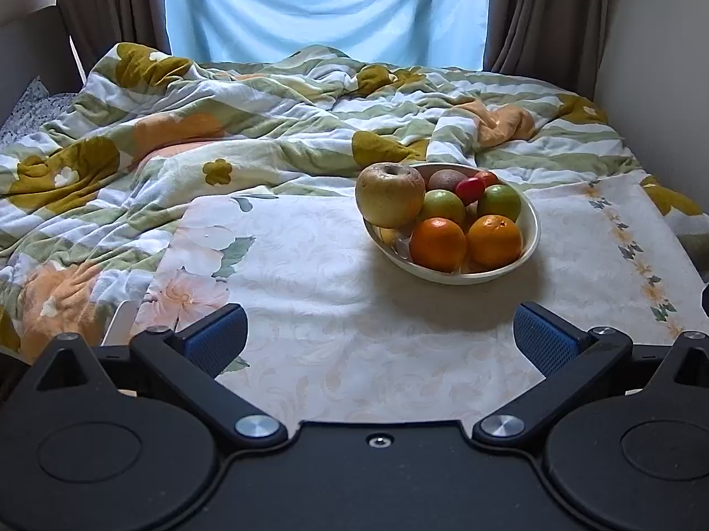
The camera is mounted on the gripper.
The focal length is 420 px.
To pick up the large yellow-brown apple at column 390, row 191, how wide is it across in centimeters? Around 6.6 centimeters, I'd say.
At what distance from the camera does the flowered quilt at column 56, row 231 appear in centimeters? That's 68.5 centimeters.
Can you tell how far the large yellow-brown apple at column 390, row 191 is from the camera in centimeters? It's about 39.4 centimeters away.
